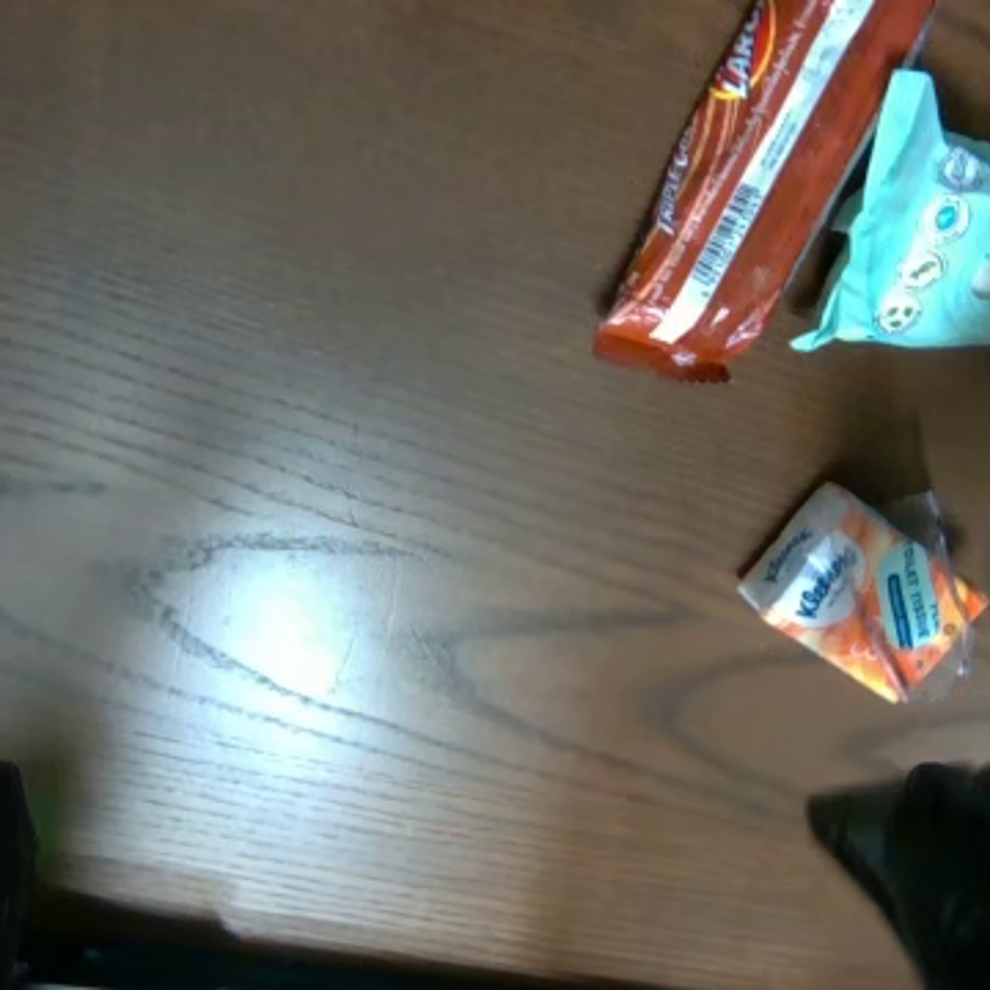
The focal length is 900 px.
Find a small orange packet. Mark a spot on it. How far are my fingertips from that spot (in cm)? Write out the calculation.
Where the fingertips would meet: at (448, 813), depth ≈ 9.5 cm
Small orange packet: at (845, 581), depth ≈ 31.2 cm
Forward = object depth - fingertip depth = 31.2 - 9.5 = 21.7 cm
Right of the fingertips ≈ 13.7 cm
Down from the fingertips ≈ -0.4 cm
Total distance = sqrt(forward^2 + right^2 + down^2) = sqrt(21.7^2 + 13.7^2 + (-0.4)^2) = 25.7 cm
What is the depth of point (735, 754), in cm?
37.8
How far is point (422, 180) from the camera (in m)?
0.273
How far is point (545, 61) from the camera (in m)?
0.263
